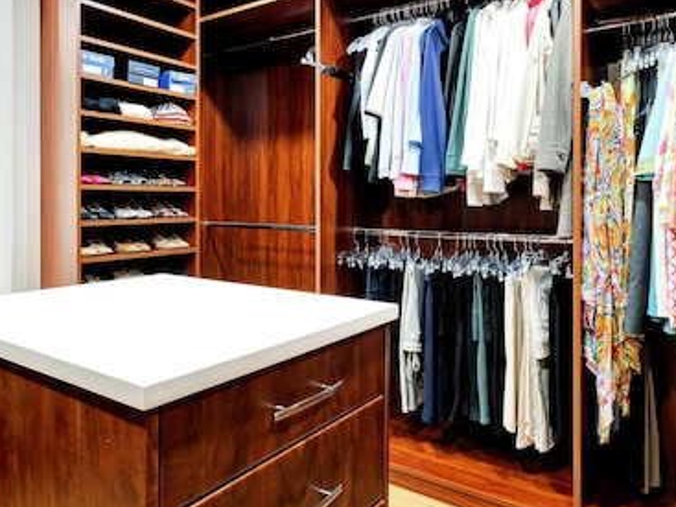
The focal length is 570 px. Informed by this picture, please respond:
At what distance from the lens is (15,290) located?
8.12 feet

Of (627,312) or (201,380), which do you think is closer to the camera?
(201,380)

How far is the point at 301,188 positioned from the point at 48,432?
2.22 m

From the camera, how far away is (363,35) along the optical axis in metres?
2.61

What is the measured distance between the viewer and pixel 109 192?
9.14ft

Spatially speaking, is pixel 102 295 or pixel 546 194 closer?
pixel 102 295

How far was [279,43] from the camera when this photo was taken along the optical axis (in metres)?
2.96

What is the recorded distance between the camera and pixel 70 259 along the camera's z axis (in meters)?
2.40

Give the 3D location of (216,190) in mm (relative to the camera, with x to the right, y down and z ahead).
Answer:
(-674, -349, 3071)

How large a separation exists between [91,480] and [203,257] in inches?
94.1

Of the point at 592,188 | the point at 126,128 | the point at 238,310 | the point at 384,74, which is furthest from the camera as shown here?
the point at 126,128

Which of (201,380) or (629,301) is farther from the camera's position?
(629,301)

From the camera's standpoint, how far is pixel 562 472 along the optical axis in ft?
7.42

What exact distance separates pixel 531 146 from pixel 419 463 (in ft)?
4.23

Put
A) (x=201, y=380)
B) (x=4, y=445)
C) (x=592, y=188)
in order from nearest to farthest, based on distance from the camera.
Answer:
(x=201, y=380) → (x=4, y=445) → (x=592, y=188)

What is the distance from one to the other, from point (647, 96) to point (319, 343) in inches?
61.8

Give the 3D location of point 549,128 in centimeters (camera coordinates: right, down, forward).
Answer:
(70, -42, 190)

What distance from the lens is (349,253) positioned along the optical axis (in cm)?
260

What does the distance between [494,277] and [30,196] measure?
203 cm

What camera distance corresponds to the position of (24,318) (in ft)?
3.44

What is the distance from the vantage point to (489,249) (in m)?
2.49

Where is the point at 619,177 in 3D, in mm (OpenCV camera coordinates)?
(896, -246, 1852)

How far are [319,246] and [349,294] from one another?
1.07 ft
